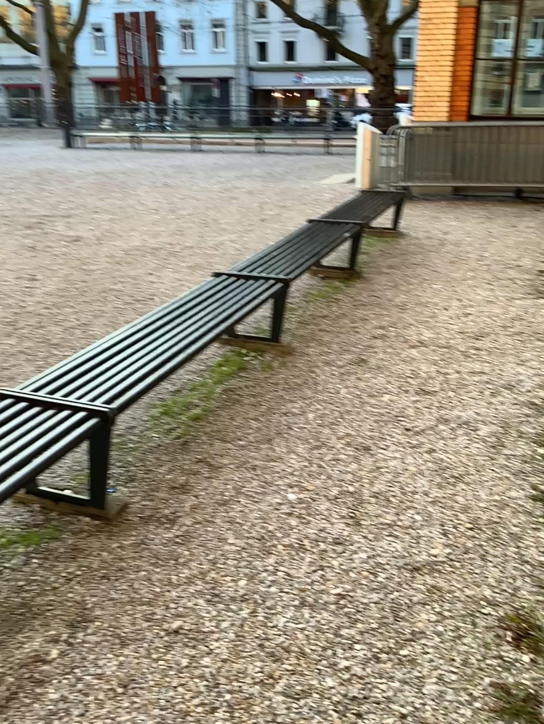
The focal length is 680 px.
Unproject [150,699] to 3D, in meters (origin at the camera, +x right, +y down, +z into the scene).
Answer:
(-0.34, 0.94, 1.93)

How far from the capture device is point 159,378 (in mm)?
4027

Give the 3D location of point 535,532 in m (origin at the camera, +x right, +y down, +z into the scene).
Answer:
(1.01, 0.66, 2.62)

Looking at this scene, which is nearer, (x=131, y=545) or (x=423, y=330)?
(x=131, y=545)

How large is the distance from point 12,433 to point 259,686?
122 centimetres

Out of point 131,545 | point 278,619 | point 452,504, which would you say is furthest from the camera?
point 452,504

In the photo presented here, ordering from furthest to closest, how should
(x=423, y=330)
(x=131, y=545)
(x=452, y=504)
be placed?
(x=423, y=330) → (x=452, y=504) → (x=131, y=545)

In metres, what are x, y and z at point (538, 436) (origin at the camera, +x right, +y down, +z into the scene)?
(1.31, 0.37, 3.34)

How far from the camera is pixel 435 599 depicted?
7.50ft

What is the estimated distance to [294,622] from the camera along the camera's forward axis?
2.19 meters

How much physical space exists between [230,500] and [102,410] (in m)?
0.65

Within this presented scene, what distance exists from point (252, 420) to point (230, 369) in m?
0.70

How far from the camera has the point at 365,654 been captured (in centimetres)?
206

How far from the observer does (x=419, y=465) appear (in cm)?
308

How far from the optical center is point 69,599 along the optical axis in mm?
2308

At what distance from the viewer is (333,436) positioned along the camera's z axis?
3.34 meters

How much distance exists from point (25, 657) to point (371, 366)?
264cm

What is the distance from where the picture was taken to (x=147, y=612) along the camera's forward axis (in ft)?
7.35

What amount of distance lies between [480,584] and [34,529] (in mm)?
1676

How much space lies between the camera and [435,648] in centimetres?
209

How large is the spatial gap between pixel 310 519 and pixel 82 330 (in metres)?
2.59

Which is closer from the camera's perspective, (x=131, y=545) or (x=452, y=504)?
(x=131, y=545)
